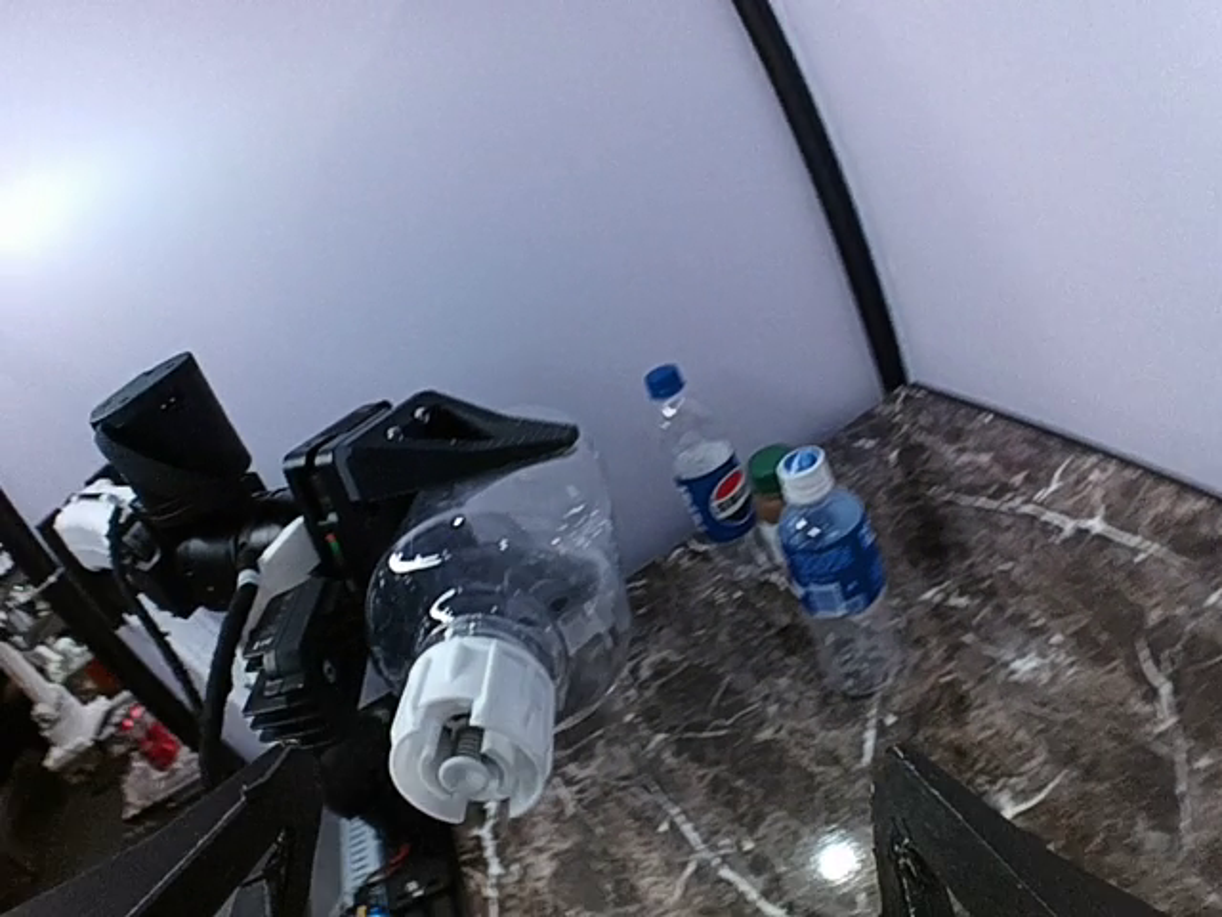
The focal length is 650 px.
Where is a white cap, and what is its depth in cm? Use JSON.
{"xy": [804, 472], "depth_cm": 38.7}
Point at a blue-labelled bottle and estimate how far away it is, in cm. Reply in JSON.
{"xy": [829, 543], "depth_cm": 39.2}
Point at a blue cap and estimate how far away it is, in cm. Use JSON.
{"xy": [663, 381], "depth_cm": 54.3}
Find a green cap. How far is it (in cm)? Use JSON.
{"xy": [760, 469], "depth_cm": 48.0}
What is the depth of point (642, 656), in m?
0.61
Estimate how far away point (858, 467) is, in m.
0.70
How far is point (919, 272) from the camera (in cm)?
67.9
